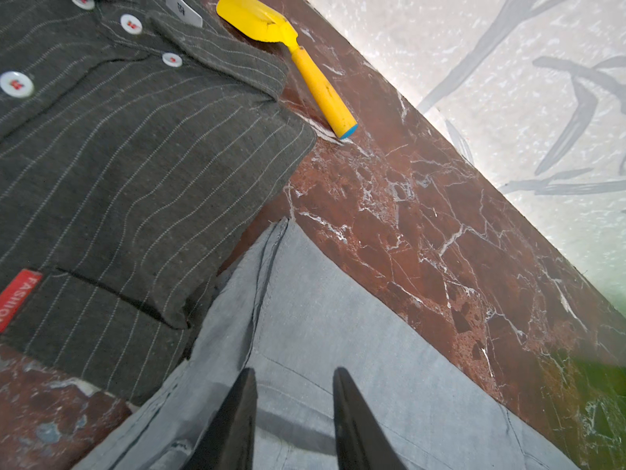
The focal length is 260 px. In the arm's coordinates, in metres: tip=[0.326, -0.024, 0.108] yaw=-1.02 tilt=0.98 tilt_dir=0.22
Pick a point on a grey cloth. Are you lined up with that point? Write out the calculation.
Grey cloth: at (293, 322)
Going straight down, the gripper lands at: (229, 378)
Gap right in the image ≈ 0.043 m
Gap up in the image ≈ 0.034 m
Image right, in the arm's axes = (cos(yaw), sin(yaw)) = (cos(-1.02), sin(-1.02)) = (0.523, -0.852)
Image up, in the arm's axes = (-sin(yaw), cos(yaw)) = (0.852, 0.523)
Move = gap right × image right + gap up × image up = 0.043 × (0.523, -0.852) + 0.034 × (0.852, 0.523) = (0.051, -0.019) m
New position = tip + move = (0.326, -0.024) + (0.051, -0.019) = (0.377, -0.043) m
Distance to move = √(0.051² + (-0.019)²) = 0.054 m
Lined up (within 0.02 m)? 0.054 ≥ 0.02, so no
